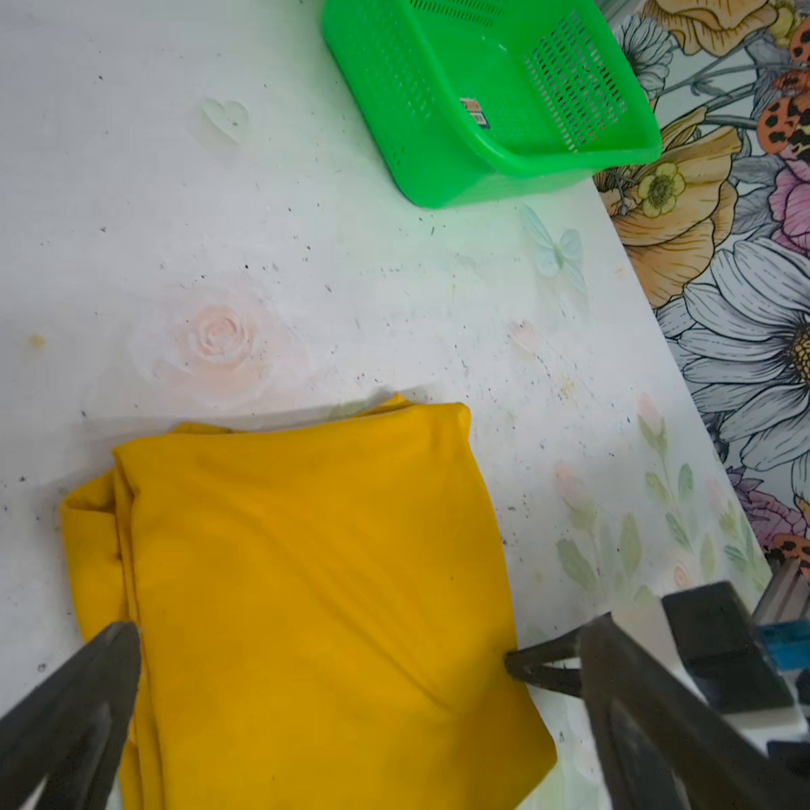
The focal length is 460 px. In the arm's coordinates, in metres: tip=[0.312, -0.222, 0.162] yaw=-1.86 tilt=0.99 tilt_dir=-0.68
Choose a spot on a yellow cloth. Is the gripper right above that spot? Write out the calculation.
Yellow cloth: at (300, 558)
Spot straight below the gripper: (205, 628)
Offset right in the picture ≈ 0.045 m
Offset up in the picture ≈ 0.029 m
Picture right, in the arm's axes = (cos(yaw), sin(yaw)) = (cos(-1.86), sin(-1.86)) = (-0.285, -0.958)
Picture up, in the arm's axes = (-sin(yaw), cos(yaw)) = (0.958, -0.285)
Move = offset right × picture right + offset up × picture up = 0.045 × (-0.285, -0.958) + 0.029 × (0.958, -0.285) = (0.015, -0.051) m
Goal = tip + move = (0.312, -0.222) + (0.015, -0.051) = (0.327, -0.273) m
Distance to move = √(0.015² + (-0.051)²) = 0.053 m
Lined up (within 0.02 m)? 0.053 ≥ 0.02, so no
